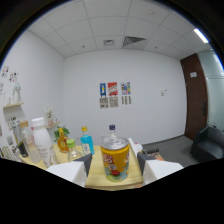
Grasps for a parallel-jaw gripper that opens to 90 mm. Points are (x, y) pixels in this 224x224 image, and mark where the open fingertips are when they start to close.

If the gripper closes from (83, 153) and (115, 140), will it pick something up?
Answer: No

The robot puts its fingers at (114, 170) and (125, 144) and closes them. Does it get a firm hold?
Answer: Yes

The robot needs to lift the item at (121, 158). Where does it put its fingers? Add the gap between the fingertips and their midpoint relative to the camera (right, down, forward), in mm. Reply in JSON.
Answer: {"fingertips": [[96, 155], [134, 152]], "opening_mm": 75, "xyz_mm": [7, 81, 154]}

